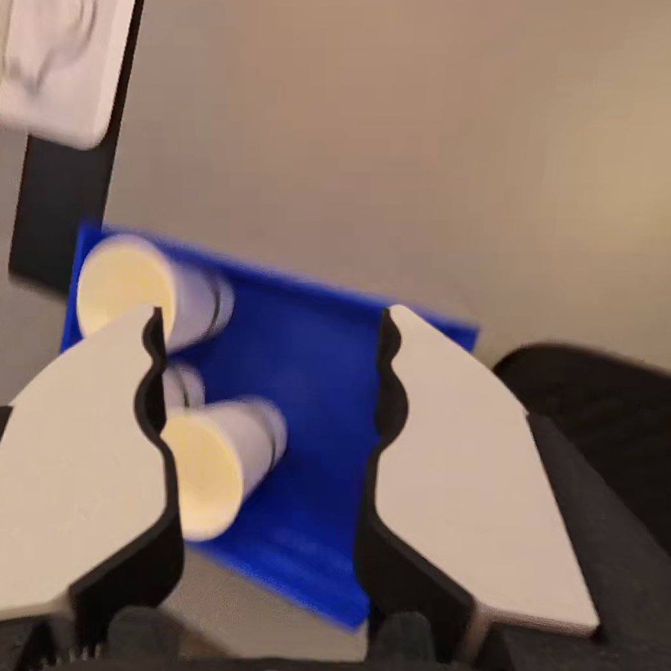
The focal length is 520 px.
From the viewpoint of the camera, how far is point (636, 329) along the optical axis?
14.58 inches

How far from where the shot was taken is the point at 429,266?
40.7cm

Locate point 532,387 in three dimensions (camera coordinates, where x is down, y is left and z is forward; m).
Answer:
(0.036, -0.131, 0.375)

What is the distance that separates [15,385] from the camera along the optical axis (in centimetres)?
55.0

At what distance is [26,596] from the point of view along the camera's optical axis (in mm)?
58

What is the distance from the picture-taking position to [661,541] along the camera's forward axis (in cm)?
36.1

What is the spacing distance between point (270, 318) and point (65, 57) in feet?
1.10

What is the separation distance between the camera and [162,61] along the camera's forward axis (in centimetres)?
46.0

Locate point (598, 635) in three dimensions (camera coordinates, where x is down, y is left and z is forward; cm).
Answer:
(3.5, -3.0, 6.3)

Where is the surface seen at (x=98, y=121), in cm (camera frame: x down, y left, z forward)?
(-20.5, 23.0, 48.0)

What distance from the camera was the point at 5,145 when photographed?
0.53m

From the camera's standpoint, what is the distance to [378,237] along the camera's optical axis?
416mm

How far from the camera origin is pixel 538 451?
0.290 ft
